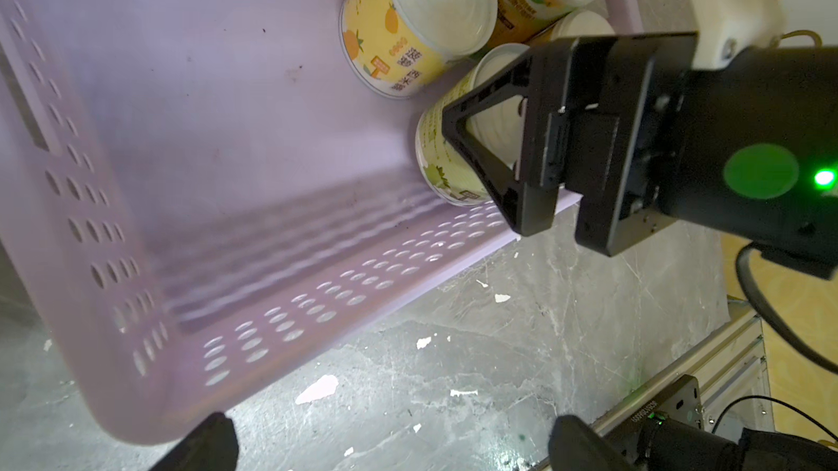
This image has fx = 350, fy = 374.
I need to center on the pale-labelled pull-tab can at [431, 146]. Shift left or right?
right

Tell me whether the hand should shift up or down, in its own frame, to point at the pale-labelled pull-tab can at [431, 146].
up

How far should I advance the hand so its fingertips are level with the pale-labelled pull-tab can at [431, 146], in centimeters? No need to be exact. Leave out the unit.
16

